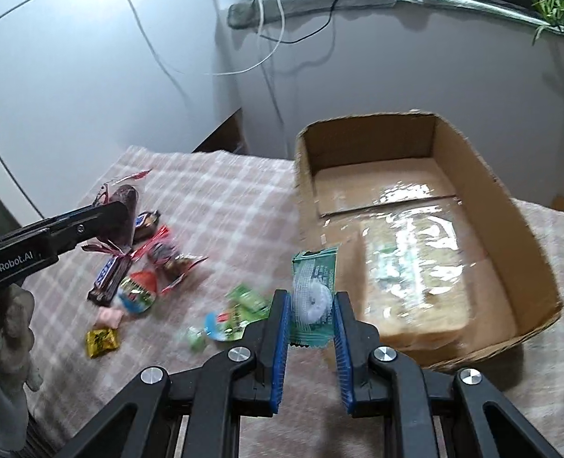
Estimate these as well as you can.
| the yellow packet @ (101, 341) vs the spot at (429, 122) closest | the yellow packet @ (101, 341) |
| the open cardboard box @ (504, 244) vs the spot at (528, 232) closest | the spot at (528, 232) |
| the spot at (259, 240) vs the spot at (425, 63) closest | the spot at (259, 240) |
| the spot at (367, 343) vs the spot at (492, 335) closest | the spot at (367, 343) |
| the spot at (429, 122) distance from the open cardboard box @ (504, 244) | 17cm |
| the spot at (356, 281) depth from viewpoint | 20cm |
